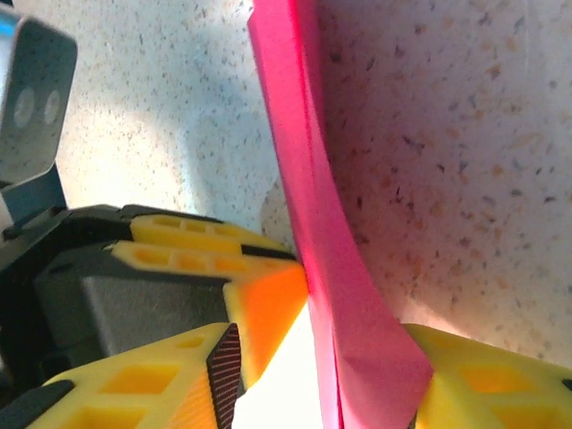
Looking at the gripper, is the pink paper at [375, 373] off to its left or its right?
a. right
b. left
a. right
